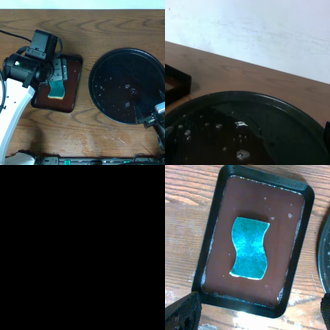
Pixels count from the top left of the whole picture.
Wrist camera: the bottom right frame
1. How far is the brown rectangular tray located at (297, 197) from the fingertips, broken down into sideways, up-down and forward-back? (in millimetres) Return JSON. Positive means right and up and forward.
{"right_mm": 77, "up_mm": 29, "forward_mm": 263}
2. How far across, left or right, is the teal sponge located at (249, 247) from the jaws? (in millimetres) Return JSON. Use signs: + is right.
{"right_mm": -24}
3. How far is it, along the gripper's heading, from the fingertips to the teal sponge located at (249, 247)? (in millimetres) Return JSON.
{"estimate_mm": 193}
